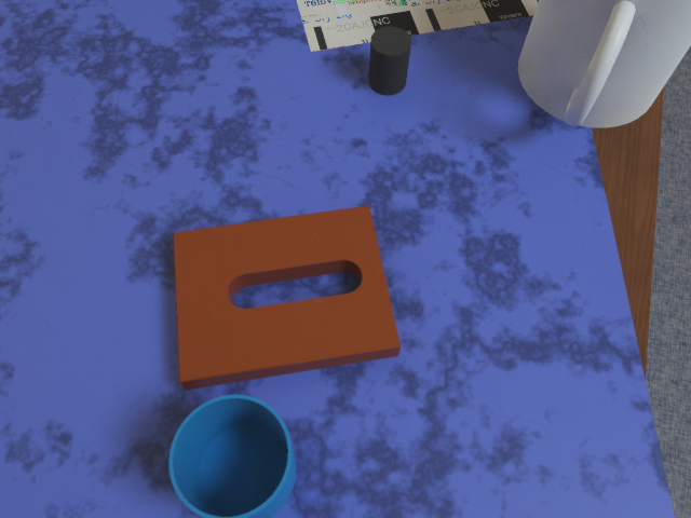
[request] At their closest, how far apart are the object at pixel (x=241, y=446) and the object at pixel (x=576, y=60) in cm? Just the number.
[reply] 20.3
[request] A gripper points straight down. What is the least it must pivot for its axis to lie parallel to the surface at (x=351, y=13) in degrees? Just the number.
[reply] 90
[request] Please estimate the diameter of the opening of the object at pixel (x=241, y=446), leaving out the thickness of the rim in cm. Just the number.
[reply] 4.3
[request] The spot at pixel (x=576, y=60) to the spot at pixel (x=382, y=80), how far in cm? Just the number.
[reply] 10.5
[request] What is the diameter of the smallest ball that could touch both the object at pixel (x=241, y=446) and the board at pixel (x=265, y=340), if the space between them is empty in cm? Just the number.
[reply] 1.9
